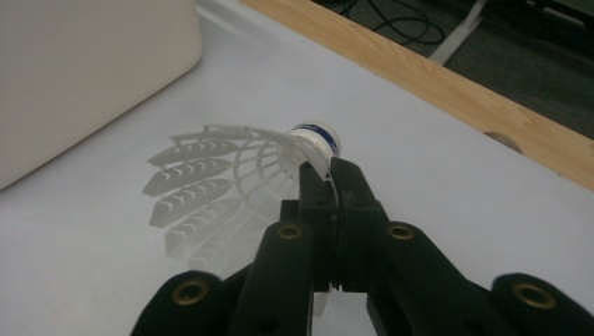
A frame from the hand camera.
camera depth of the spot at [48, 25] ... 183 millimeters
more distant: the spot at [505, 20] or the spot at [328, 258] ... the spot at [505, 20]
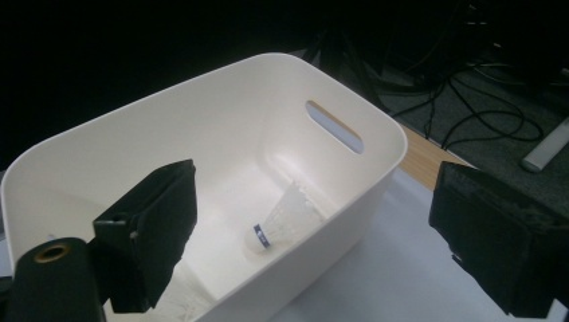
camera depth of the blue-banded shuttlecock @ [286, 222] ... 336 millimeters
more distant: the spot at [506, 70] or the spot at [514, 145] ... the spot at [506, 70]
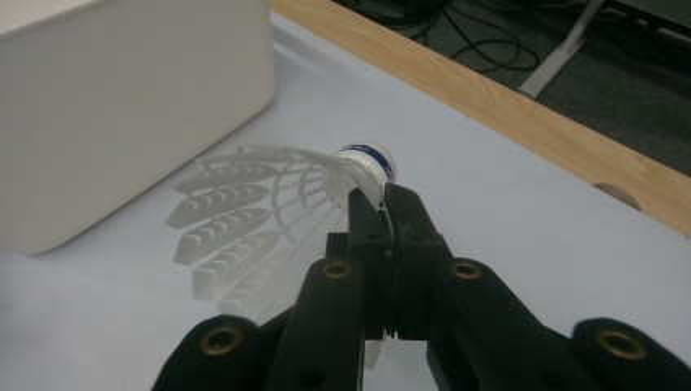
camera depth of the spot at [597, 152] ... 361 millimeters
more distant: the spot at [149, 184] or the spot at [395, 108] ... the spot at [395, 108]
